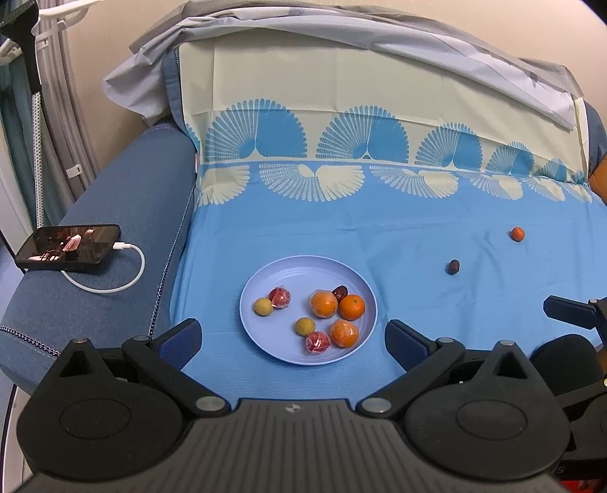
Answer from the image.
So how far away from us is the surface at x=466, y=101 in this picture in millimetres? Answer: From the viewpoint of this photo, the surface at x=466, y=101 is 661 mm away.
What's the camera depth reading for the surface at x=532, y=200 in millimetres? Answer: The surface at x=532, y=200 has a depth from the camera of 672 mm.
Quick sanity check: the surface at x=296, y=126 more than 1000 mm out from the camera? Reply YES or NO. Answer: NO
